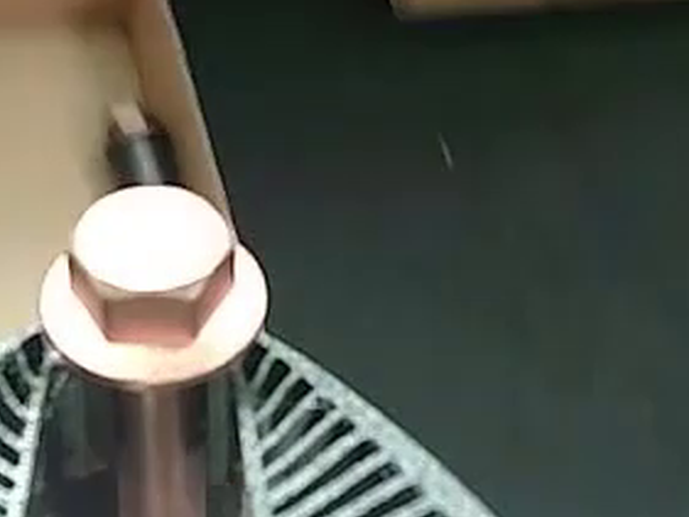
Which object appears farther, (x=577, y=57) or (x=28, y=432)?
(x=577, y=57)

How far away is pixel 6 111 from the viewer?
360 mm

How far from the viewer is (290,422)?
104mm

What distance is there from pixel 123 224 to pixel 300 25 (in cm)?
30.9

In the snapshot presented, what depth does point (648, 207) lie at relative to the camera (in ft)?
1.340

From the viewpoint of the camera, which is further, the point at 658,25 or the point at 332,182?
the point at 658,25

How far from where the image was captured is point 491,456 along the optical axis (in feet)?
1.145

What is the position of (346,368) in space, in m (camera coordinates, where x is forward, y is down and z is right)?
(0.350, 0.034, 0.001)

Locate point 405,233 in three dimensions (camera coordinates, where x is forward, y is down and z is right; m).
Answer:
(0.379, -0.008, 0.021)

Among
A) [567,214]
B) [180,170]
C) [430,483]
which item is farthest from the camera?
[567,214]

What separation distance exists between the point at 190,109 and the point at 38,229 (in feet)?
0.206

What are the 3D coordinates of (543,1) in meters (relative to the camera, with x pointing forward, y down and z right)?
(0.444, -0.103, 0.079)

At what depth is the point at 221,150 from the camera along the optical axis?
37.6 centimetres

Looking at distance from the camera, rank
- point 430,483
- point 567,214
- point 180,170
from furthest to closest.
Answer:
point 567,214, point 180,170, point 430,483

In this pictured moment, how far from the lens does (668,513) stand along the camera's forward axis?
1.163 ft

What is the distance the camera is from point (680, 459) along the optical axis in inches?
14.34

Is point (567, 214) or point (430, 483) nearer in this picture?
point (430, 483)

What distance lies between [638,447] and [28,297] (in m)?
0.196

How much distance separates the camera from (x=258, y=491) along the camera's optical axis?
9.7 centimetres

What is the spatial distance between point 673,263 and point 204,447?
310 mm

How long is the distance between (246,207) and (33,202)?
7.0cm

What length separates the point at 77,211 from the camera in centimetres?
35.1

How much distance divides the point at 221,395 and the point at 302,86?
0.294 meters
